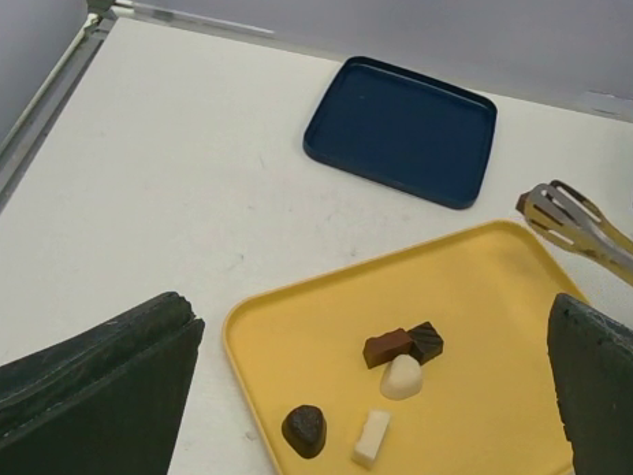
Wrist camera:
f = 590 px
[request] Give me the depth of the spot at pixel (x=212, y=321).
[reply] 18.3 inches
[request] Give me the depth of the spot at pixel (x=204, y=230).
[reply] 20.5 inches
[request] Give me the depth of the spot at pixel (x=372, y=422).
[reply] 16.0 inches
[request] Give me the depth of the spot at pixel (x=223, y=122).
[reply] 23.9 inches
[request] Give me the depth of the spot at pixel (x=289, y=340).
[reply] 18.1 inches
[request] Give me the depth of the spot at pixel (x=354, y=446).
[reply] 15.6 inches
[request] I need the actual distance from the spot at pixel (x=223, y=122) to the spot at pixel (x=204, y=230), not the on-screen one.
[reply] 5.5 inches
